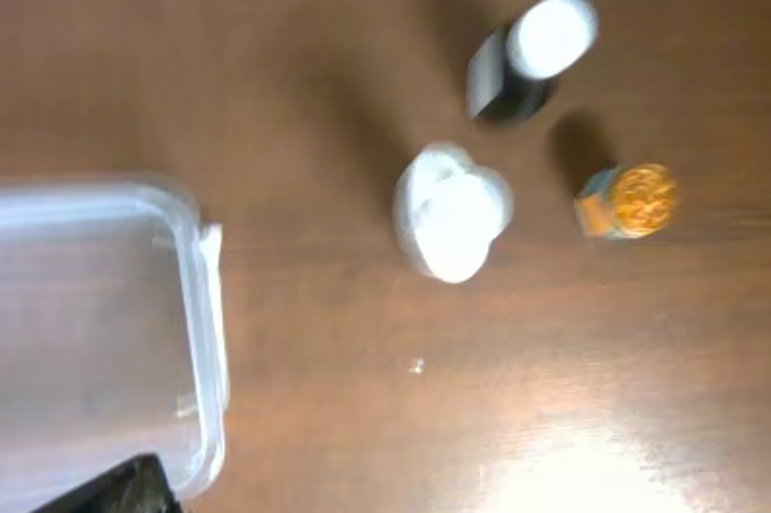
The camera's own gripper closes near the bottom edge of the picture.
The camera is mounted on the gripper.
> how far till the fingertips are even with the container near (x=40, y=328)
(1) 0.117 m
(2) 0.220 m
2
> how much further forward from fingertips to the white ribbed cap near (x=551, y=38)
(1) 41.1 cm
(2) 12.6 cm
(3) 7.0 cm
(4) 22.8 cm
4
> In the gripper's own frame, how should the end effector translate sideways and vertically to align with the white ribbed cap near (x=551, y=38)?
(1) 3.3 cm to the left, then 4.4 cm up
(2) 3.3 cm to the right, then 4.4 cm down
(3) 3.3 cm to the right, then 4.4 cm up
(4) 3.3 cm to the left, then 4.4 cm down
3
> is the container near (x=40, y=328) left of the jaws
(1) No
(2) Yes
2
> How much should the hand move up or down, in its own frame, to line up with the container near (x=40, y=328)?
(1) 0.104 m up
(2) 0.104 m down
2
